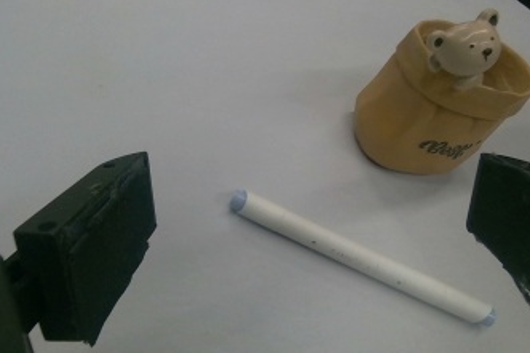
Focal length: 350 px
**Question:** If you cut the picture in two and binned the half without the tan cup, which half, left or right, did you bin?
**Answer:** left

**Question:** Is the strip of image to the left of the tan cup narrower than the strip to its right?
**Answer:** no

